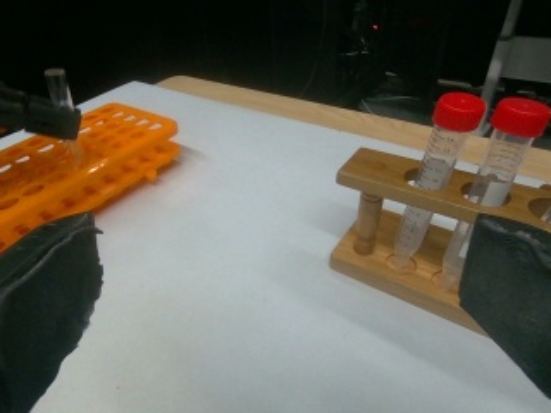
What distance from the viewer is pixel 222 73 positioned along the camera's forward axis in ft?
5.404

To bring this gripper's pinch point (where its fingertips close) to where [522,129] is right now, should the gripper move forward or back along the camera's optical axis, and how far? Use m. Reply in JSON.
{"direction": "forward", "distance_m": 0.063}

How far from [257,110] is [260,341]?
0.387 metres

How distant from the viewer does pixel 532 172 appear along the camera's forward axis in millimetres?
394

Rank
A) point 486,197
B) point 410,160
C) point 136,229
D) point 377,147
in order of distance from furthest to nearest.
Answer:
point 377,147 > point 136,229 > point 410,160 > point 486,197

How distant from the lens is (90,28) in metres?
1.139

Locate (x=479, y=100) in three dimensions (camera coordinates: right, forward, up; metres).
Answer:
(0.096, 0.187, 0.050)

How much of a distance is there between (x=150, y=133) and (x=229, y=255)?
6.36 inches

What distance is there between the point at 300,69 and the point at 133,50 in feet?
2.189

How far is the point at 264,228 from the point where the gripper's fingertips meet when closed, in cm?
20.6

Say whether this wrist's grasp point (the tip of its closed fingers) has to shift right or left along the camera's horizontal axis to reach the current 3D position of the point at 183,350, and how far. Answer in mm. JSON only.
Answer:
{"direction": "left", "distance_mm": 56}

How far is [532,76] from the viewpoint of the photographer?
4.747ft

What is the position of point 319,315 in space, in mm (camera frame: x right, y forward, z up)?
(28, 248, -72)

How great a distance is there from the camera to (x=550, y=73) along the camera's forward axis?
1.413 m

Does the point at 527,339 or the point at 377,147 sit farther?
the point at 377,147

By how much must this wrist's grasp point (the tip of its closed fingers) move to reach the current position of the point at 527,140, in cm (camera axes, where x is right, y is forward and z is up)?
(11.5, 6.6, 3.8)

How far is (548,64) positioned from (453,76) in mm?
591

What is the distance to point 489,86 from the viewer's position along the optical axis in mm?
1504

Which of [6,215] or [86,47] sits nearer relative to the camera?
[6,215]

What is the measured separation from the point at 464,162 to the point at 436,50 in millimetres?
1347

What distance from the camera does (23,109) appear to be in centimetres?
26.6

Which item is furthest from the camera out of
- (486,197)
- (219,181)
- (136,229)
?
(219,181)

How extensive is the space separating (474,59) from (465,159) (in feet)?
5.777

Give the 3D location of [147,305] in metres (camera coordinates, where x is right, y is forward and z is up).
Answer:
(-0.092, 0.258, -0.071)

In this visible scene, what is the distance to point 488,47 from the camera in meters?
1.827

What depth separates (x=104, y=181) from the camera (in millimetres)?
347

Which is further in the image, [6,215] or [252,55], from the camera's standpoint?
[252,55]
